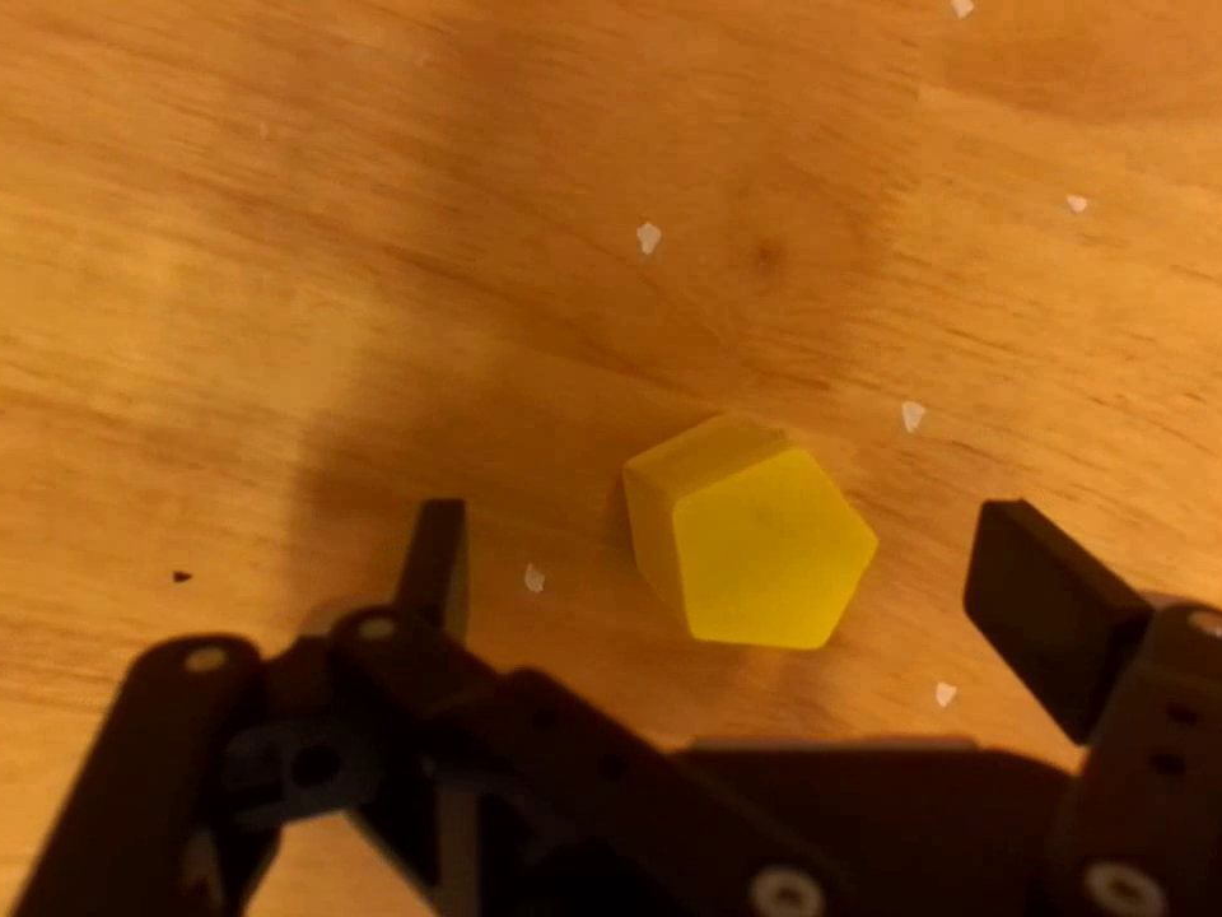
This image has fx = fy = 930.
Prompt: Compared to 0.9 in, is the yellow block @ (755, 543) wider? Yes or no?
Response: yes

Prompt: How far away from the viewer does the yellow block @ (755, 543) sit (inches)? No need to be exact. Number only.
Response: 7

